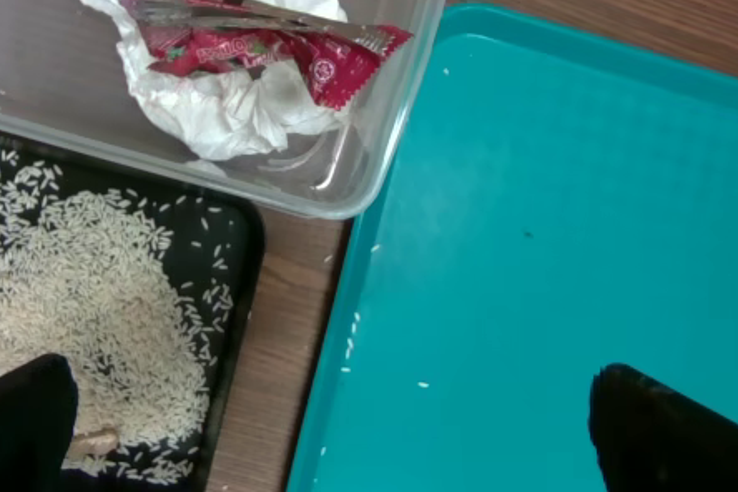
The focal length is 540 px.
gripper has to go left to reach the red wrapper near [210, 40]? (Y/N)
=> Y
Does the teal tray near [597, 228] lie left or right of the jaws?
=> right
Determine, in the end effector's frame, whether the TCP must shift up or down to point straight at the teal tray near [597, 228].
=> down
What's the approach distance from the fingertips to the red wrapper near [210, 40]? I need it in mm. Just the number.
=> 199
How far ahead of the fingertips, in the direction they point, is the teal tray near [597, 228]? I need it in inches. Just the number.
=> 8.7
